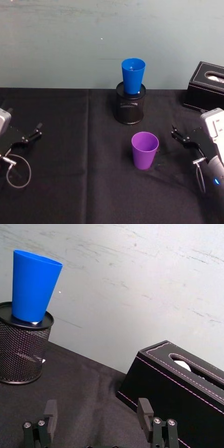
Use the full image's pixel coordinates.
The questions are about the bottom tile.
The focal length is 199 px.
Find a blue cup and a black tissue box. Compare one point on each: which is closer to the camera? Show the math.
Blue cup: pixel (34, 286), depth ≈ 23.9 cm
Black tissue box: pixel (184, 381), depth ≈ 26.4 cm
Depths: 23.9 < 26.4
Closer to the camera: blue cup
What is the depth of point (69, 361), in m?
0.39
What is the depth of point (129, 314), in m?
0.62
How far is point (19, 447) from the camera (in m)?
0.21
